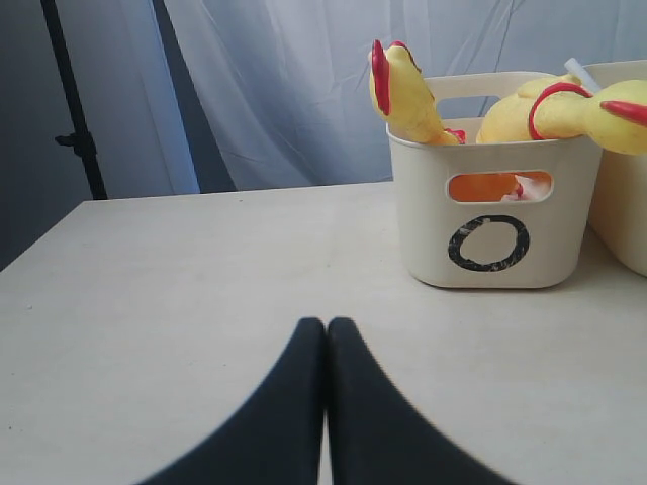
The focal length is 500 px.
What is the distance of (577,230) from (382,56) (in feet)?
0.761

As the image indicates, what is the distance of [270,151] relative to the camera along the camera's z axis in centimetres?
95.3

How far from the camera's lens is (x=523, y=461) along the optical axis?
0.299m

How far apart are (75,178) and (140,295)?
26.92 inches

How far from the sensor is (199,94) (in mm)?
918

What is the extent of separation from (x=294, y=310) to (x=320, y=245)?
118 millimetres

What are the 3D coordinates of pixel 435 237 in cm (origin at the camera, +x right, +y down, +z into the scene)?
(9.7, 1.5, 42.5)

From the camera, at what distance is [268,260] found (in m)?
0.533

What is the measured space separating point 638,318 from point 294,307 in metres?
0.280

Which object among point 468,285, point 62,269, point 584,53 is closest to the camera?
point 468,285

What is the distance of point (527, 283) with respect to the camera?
1.423 feet

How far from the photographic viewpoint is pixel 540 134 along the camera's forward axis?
374 millimetres

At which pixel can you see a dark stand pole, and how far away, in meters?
(71, 101), 0.778 meters

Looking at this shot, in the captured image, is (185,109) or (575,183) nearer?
(575,183)

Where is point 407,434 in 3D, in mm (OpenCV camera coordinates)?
(12, 30, 71)

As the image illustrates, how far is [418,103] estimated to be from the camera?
1.079 ft

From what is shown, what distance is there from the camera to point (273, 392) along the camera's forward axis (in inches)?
3.25

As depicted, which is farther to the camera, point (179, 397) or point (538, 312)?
point (538, 312)
